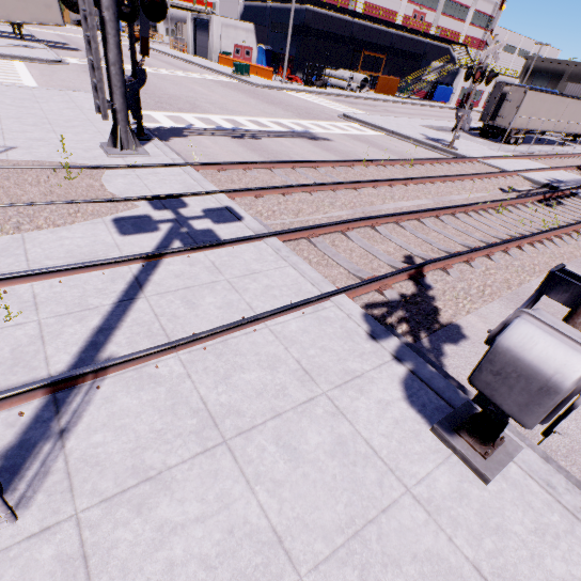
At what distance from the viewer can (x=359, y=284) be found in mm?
5750

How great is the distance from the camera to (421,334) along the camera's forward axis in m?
5.52

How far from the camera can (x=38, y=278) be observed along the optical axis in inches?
184

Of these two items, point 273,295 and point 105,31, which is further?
point 105,31

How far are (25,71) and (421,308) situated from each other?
83.7 feet

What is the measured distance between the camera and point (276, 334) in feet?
15.0

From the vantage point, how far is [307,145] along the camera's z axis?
614 inches

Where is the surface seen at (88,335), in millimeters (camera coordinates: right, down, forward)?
(-2409, 549, 4012)

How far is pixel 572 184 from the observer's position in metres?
16.8

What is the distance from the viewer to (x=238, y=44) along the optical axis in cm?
4736

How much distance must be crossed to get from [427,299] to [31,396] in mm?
5927

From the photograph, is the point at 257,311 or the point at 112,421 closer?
the point at 112,421

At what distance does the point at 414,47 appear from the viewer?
54485mm

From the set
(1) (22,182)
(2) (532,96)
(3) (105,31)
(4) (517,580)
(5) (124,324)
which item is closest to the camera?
(4) (517,580)

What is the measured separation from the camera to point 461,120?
18799 mm

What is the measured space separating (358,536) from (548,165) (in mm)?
24958

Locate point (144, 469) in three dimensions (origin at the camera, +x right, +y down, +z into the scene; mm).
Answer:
(-1264, 1554, 2880)

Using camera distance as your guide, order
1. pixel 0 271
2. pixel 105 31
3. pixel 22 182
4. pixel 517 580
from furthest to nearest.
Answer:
1. pixel 105 31
2. pixel 22 182
3. pixel 0 271
4. pixel 517 580

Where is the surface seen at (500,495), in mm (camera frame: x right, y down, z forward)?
(2008, 1967, 3227)

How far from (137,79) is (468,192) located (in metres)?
12.0

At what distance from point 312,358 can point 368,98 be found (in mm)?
43518

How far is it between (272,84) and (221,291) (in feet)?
115

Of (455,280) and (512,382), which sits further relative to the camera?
(455,280)
